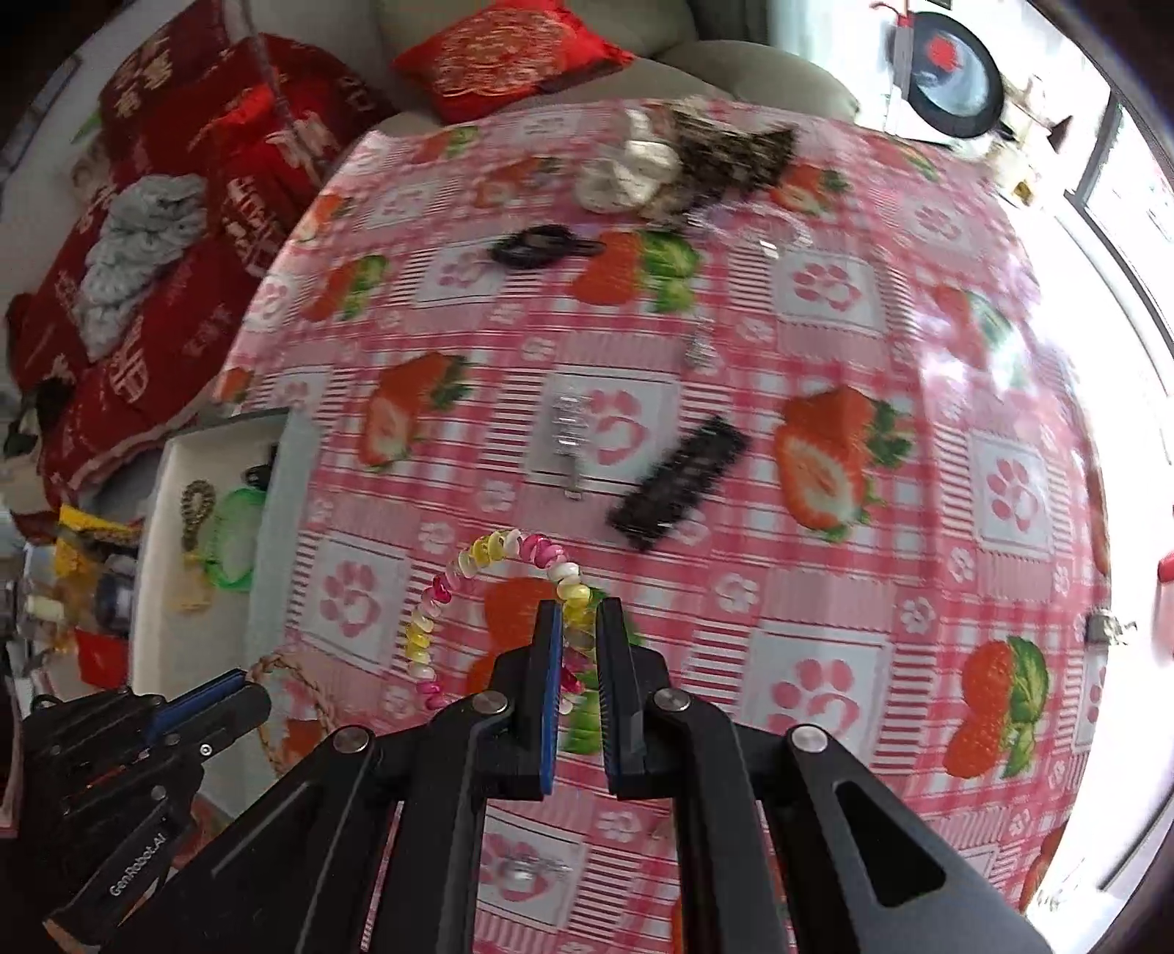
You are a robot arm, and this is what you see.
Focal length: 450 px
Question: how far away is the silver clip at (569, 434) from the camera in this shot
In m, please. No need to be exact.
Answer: 0.24 m

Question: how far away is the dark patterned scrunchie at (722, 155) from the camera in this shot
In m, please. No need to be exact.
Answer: 0.25 m

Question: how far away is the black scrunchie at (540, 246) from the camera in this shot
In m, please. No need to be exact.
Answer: 0.28 m

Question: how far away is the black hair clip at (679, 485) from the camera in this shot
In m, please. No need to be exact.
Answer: 0.21 m

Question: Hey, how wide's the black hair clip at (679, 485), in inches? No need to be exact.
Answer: 1 in

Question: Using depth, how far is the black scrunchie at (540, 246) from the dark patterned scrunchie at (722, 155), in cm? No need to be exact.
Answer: 16 cm

